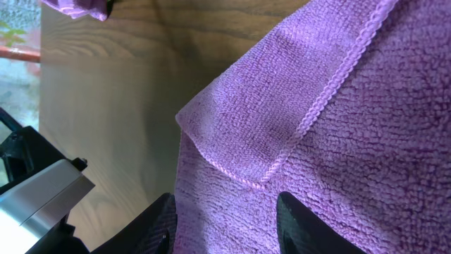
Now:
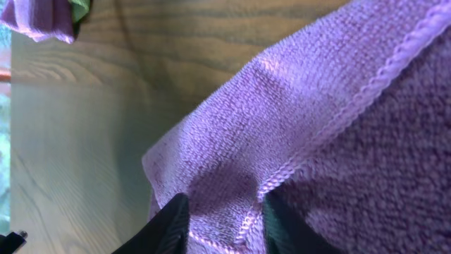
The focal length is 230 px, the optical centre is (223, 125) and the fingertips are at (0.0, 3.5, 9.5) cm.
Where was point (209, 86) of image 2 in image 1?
[233, 52]
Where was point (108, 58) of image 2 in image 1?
[140, 33]
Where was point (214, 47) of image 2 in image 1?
[237, 19]
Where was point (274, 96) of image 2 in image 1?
[293, 55]
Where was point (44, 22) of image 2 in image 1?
[84, 0]
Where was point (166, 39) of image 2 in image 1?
[195, 14]
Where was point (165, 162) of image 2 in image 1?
[201, 118]
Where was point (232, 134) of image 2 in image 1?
[259, 90]
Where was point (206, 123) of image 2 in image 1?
[238, 81]
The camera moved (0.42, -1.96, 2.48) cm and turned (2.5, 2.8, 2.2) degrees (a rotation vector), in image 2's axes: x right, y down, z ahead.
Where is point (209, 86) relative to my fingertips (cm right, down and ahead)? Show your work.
Match in image 1: (233, 52)
Lens distortion: small
With the camera's turn undone = (233, 52) rotated by (-2.5, -2.8, -2.2) degrees = (219, 63)
Parallax in y = 63 - 86 = -23 px
Pixels from centre = 63 - 125 = -62 px
Depth = (focal length * move down - pixels from centre * move ahead) / parallax = (230 * (-1.96) - (-62) * 2.48) / (-23) = (-450.8 - (-153.76)) / (-23) = -297.04 / (-23) = 12.9 cm
Right of the camera = (x - centre x) * depth / focal length = (209 - 223) * 12.9 / 230 = -0.8 cm
Down from the camera = (y - centre y) * depth / focal length = (86 - 125) * 12.9 / 230 = -2.2 cm
Offset = (right, down, depth) - fingertips = (-0.8, -2.2, 12.9) - (0.0, 3.5, 9.5) = (-0.8, -5.7, 3.4) cm
Would the fingertips close on that exact spot? no
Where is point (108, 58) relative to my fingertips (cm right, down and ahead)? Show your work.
Match in image 1: (140, 33)
Lens distortion: small
With the camera's turn undone = (140, 33) rotated by (-2.5, -2.8, -2.2) degrees = (125, 46)
Parallax in x = 125 - 108 = 17 px
Pixels from centre = 125 - 223 = -98 px
Depth = (focal length * move right - pixels from centre * move ahead) / parallax = (230 * 0.42 - (-98) * 2.48) / 17 = (96.6 - (-243.04)) / 17 = 339.64 / 17 = 20.0 cm
Right of the camera = (x - centre x) * depth / focal length = (108 - 223) * 20.0 / 230 = -10.0 cm
Down from the camera = (y - centre y) * depth / focal length = (58 - 125) * 20.0 / 230 = -5.8 cm
Offset = (right, down, depth) - fingertips = (-10.0, -5.8, 20.0) - (0.0, 3.5, 9.5) = (-10.0, -9.3, 10.5) cm
Would the fingertips close on that exact spot? no
